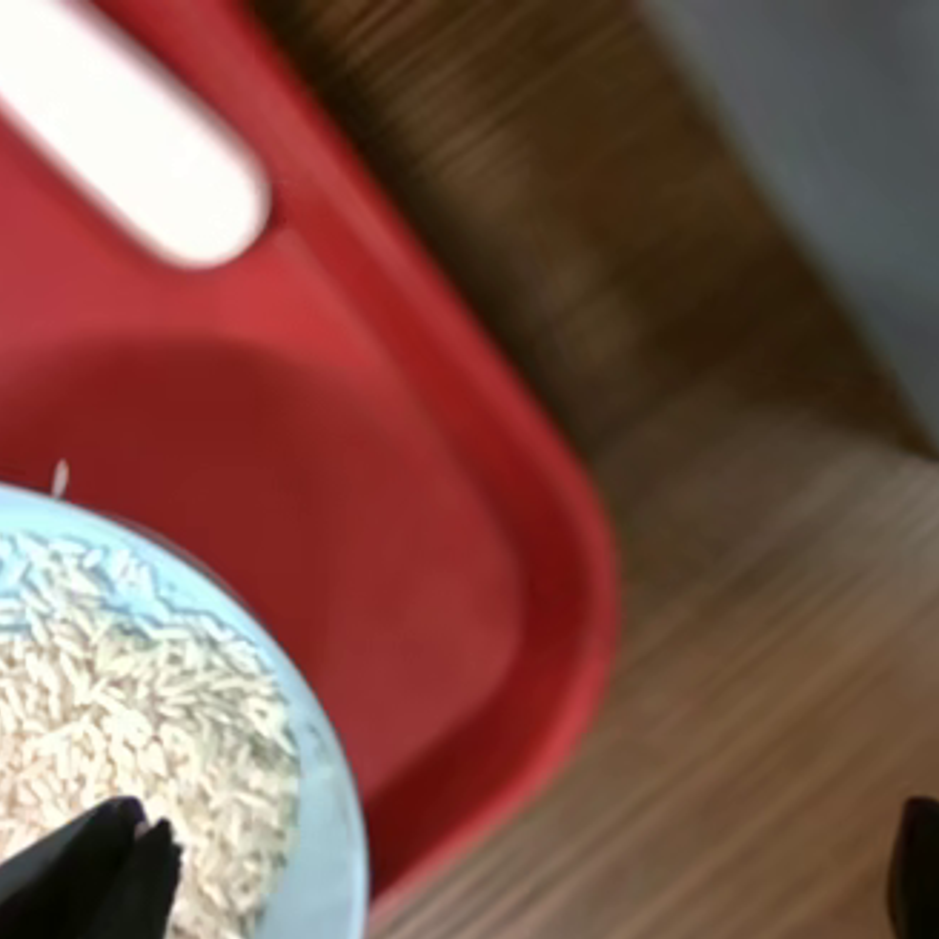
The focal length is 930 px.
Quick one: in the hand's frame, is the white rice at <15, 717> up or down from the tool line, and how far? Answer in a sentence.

Shift 0.9 inches down.

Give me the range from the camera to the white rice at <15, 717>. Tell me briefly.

Approximately 6.0 inches.

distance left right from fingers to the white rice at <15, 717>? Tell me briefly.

Around 3.3 inches to the left.

